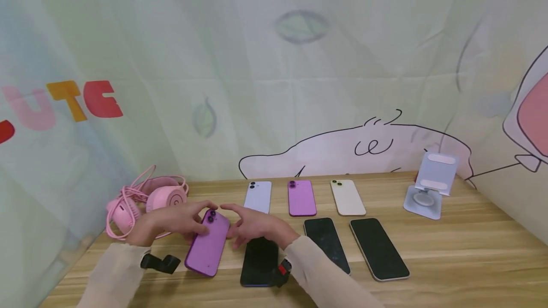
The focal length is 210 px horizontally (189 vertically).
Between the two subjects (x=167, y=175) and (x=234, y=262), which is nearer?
(x=234, y=262)

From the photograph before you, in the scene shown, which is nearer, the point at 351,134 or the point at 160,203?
the point at 160,203

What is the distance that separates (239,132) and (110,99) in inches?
12.37

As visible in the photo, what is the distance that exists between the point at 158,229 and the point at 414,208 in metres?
0.580

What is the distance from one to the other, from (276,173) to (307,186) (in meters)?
0.109

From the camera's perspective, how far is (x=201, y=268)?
0.386 meters

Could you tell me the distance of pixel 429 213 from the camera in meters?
0.523

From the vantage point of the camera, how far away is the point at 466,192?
58.4cm

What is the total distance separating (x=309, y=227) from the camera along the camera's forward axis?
1.619ft

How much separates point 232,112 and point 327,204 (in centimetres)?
36.9

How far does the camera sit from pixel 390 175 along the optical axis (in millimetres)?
668

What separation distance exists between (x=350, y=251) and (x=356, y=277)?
53mm

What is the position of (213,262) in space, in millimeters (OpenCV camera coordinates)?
(-137, 238, 415)

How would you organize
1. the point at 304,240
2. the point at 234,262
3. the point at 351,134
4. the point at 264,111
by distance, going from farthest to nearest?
the point at 351,134 → the point at 264,111 → the point at 234,262 → the point at 304,240

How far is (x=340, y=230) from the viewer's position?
48.2cm

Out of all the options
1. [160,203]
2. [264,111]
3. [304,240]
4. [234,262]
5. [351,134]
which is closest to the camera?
[304,240]

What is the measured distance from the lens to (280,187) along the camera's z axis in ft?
2.043

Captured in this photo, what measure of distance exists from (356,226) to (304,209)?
0.130 m

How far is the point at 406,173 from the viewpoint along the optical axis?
2.198 ft

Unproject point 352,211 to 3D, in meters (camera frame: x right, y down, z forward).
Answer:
(0.178, 0.161, 0.535)

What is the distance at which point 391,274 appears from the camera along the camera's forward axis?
0.398 m

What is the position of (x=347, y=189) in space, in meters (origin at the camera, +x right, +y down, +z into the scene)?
(0.188, 0.114, 0.606)

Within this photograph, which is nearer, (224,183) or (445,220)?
(445,220)
